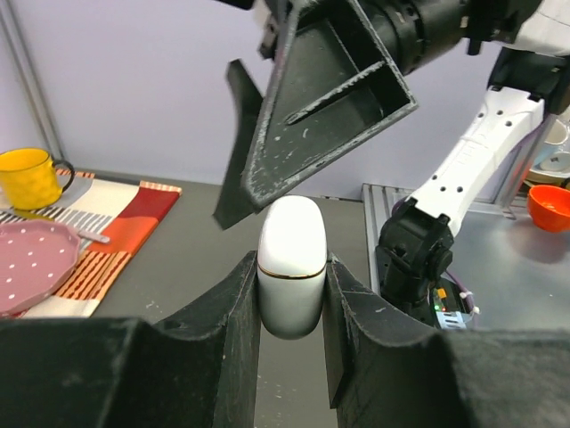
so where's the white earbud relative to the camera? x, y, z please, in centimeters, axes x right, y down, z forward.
(0.1, 1.2, 10.6)
